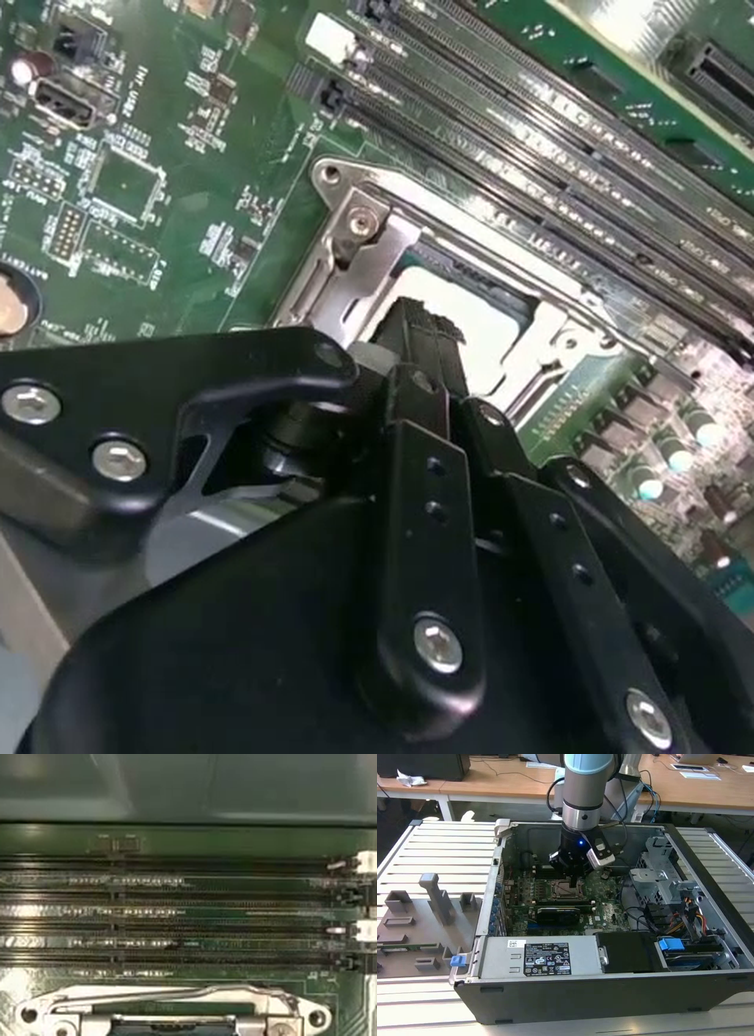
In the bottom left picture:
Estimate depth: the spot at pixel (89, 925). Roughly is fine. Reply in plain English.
The spot at pixel (89, 925) sits 18cm from the camera.

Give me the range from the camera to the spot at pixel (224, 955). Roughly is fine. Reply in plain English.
The camera is separated from the spot at pixel (224, 955) by 18cm.

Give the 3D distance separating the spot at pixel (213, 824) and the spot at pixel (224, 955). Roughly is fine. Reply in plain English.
The segment joining the spot at pixel (213, 824) and the spot at pixel (224, 955) has a length of 4cm.

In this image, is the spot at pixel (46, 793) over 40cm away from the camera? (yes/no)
No.

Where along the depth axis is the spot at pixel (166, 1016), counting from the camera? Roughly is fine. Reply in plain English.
Relative to the camera, the spot at pixel (166, 1016) sits at a depth of 18cm.

